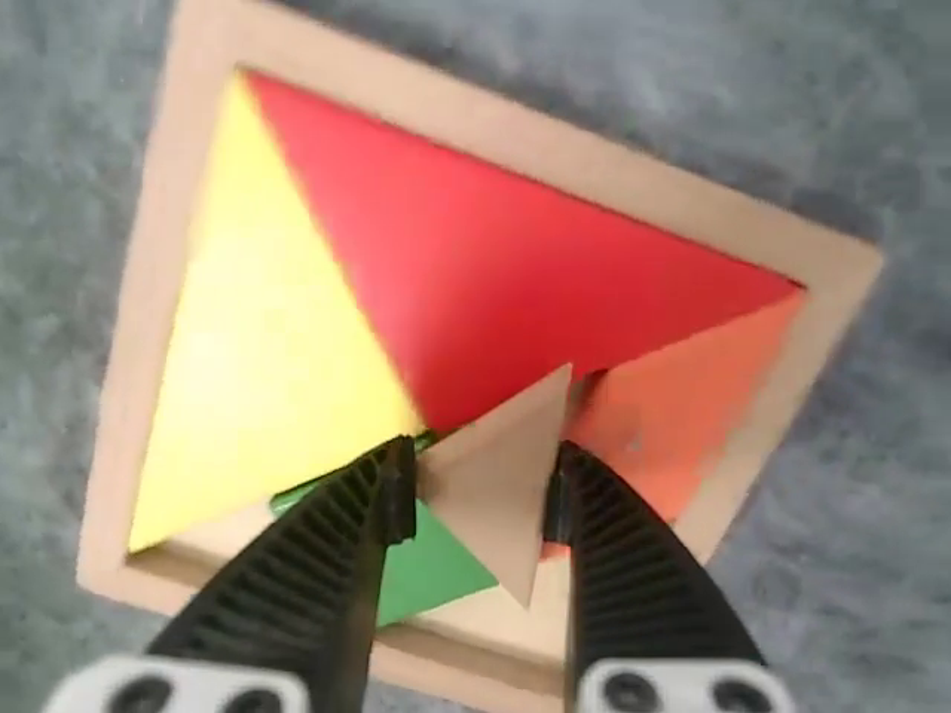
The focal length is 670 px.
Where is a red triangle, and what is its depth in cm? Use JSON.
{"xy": [491, 278], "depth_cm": 11.7}
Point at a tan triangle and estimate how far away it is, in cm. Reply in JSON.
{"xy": [483, 476], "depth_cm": 11.7}
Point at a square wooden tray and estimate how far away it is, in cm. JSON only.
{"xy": [494, 675], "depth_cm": 15.0}
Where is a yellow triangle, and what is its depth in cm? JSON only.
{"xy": [283, 386], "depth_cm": 12.5}
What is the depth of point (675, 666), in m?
0.08
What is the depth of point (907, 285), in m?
0.12
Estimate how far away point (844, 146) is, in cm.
11.7
